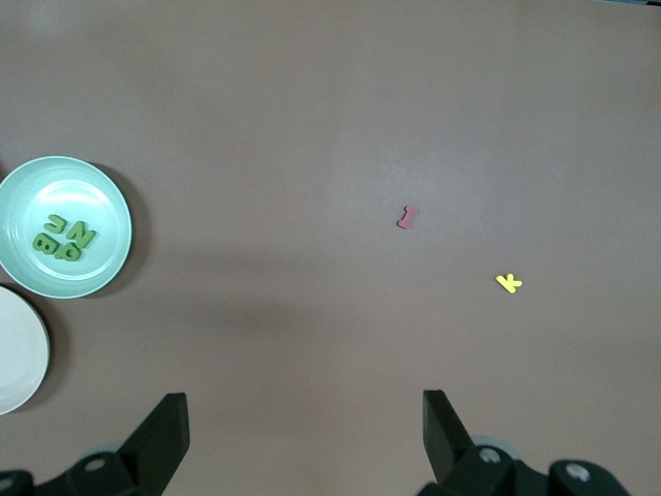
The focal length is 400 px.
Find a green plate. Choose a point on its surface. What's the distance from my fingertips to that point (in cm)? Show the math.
Where the fingertips would meet: pixel (306, 395), depth ≈ 16.4 cm
Green plate: pixel (65, 217), depth ≈ 57.1 cm
Forward = object depth − fingertip depth = 57.1 − 16.4 = 40.7 cm
Right of the fingertips ≈ -37.4 cm
Down from the fingertips ≈ -10.6 cm
Total distance = √(forward² + right² + down²) = √(40.7² + (-37.4)² + (-10.6)²) = 56.3 cm
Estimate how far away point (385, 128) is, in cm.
56.8
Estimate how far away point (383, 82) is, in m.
0.563
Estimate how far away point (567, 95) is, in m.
0.565
